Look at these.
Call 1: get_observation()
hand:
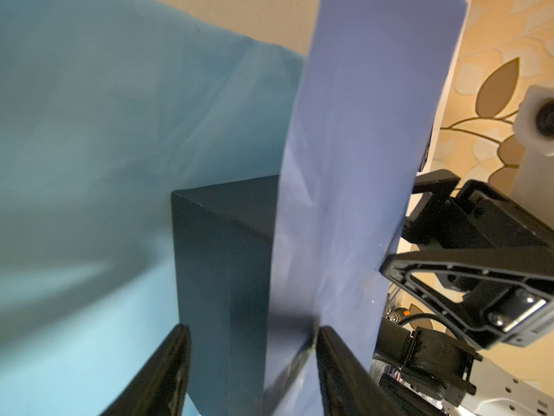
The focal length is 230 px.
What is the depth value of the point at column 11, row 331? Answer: The point at column 11, row 331 lies at roughly 76 millimeters from the camera.
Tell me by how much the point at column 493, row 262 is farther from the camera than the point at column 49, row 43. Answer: Behind the point at column 49, row 43, at a greater camera distance, sits the point at column 493, row 262, by 73 millimeters.
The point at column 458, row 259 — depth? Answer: The point at column 458, row 259 sits 144 millimeters from the camera.
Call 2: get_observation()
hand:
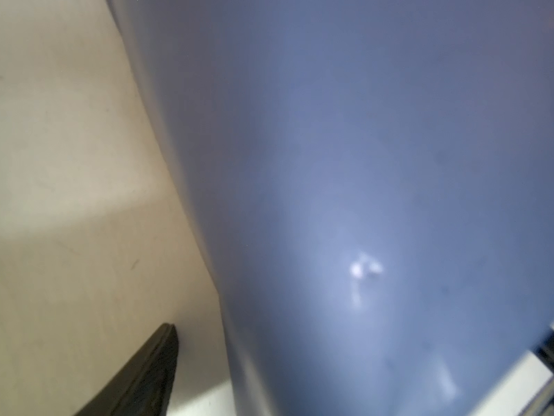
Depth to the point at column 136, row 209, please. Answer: The distance from the camera to the point at column 136, row 209 comes out to 90 millimeters.
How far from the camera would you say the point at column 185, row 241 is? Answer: The point at column 185, row 241 is at a depth of 100 millimeters.
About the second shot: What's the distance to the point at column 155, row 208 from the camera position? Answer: The camera is separated from the point at column 155, row 208 by 94 millimeters.
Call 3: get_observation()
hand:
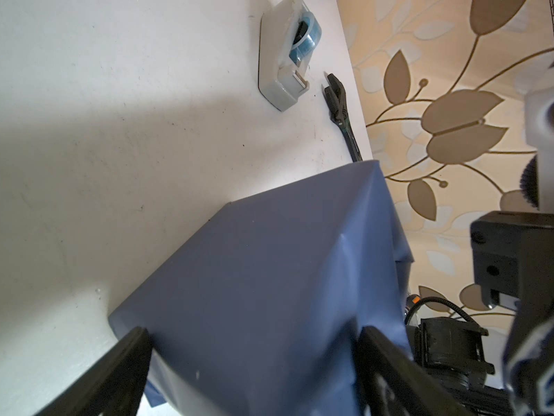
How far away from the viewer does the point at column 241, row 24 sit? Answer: The depth of the point at column 241, row 24 is 266 millimeters.
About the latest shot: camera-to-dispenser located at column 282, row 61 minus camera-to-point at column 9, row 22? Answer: Behind the point at column 9, row 22, at a greater camera distance, sits the dispenser located at column 282, row 61, by 160 millimeters.
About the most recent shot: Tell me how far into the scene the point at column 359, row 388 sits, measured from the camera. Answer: The camera is separated from the point at column 359, row 388 by 91 millimeters.
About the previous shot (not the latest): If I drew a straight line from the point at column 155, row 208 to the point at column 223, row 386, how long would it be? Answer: A string stretched from the point at column 155, row 208 to the point at column 223, row 386 would measure 85 millimeters.
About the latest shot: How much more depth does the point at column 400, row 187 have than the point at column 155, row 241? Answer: The depth gap between the point at column 155, row 241 and the farther point at column 400, row 187 is 518 millimeters.
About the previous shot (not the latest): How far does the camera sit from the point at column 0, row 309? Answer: The range from the camera to the point at column 0, row 309 is 72 millimeters.
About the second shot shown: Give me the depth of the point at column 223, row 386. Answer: The range from the camera to the point at column 223, row 386 is 109 millimeters.
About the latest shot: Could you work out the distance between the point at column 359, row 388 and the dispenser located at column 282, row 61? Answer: Taking depth into account, the point at column 359, row 388 and the dispenser located at column 282, row 61 are 287 millimeters apart.
